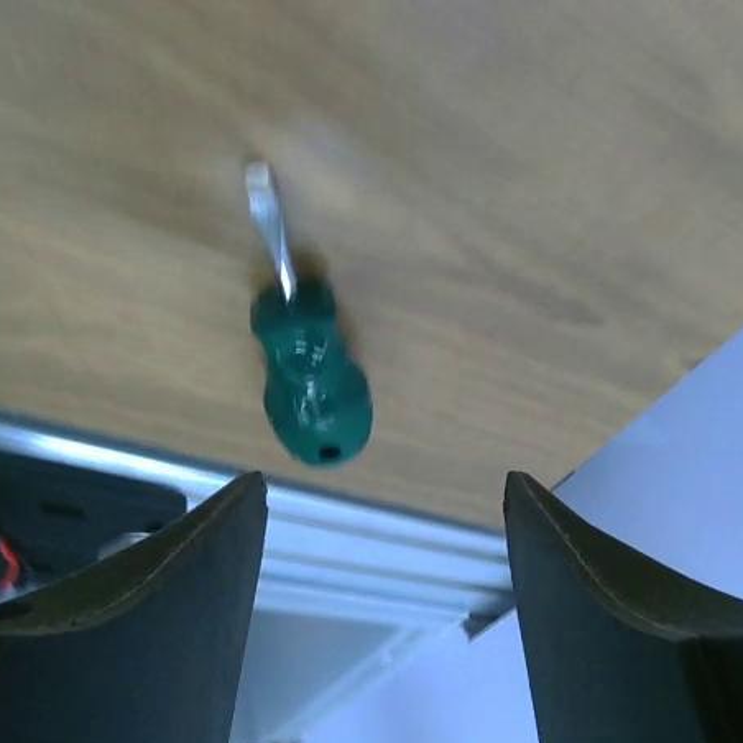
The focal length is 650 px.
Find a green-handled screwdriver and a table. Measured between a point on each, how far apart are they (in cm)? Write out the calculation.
Green-handled screwdriver: at (309, 370), depth ~ 19.4 cm
Table: at (538, 148), depth ~ 18.3 cm
Offset across the image ~ 9.1 cm
Depth offset = 19.4 - 18.3 = 1.1 cm
Distance = sqrt(offset across the image**2 + depth offset**2) = sqrt(9.1**2 + 1.1**2) = 9.2 cm
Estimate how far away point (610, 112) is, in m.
0.180
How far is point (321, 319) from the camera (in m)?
0.189
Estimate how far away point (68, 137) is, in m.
0.153
